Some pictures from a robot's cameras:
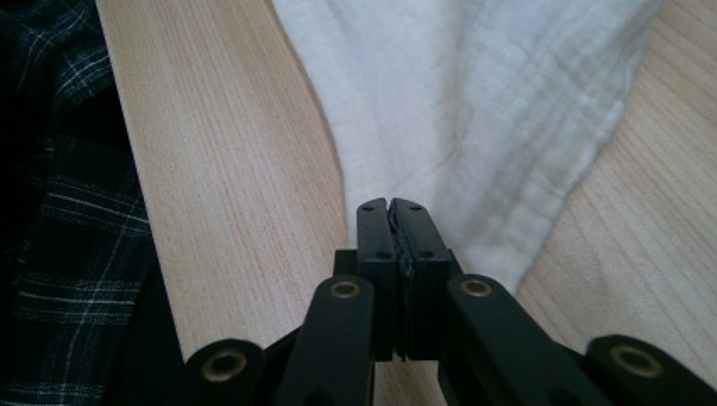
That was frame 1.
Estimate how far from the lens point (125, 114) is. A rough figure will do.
15 cm.
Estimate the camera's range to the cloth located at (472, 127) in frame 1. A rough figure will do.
10 cm.
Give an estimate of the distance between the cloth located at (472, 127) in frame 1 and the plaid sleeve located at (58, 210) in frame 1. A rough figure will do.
22 cm.
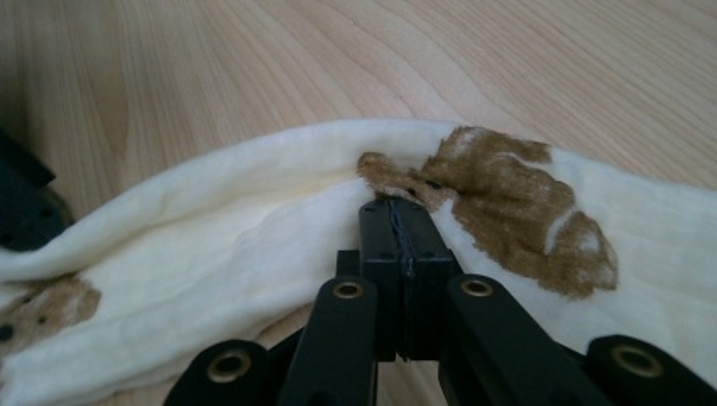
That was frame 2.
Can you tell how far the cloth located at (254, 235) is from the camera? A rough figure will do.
10 cm.
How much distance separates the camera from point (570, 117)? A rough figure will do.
13 cm.
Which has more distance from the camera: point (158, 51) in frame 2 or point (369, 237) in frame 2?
Point (158, 51) in frame 2.
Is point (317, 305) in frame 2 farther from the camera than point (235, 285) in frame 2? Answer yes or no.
No.
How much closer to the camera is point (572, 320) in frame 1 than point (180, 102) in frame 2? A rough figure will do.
6 cm.
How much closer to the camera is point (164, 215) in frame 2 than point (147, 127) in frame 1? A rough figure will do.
5 cm.
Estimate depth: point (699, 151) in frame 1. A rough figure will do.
11 cm.
